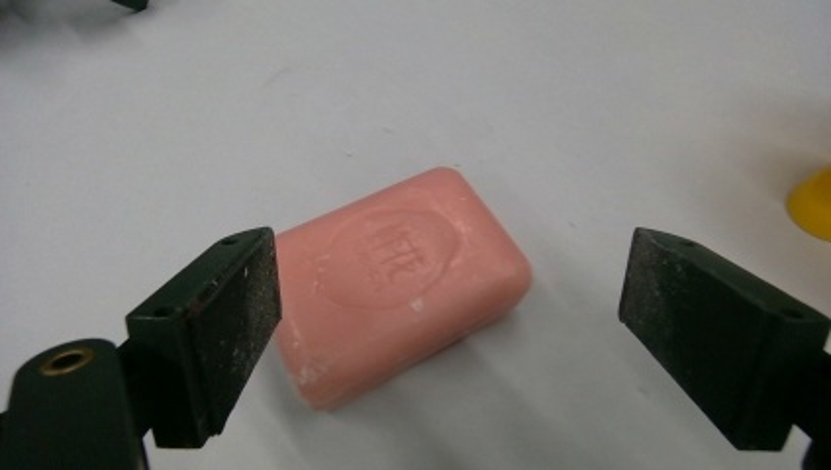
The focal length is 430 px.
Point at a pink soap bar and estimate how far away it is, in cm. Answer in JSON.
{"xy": [396, 281], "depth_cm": 12.5}
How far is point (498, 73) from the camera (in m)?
0.22
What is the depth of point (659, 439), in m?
0.12
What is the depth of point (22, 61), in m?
0.22
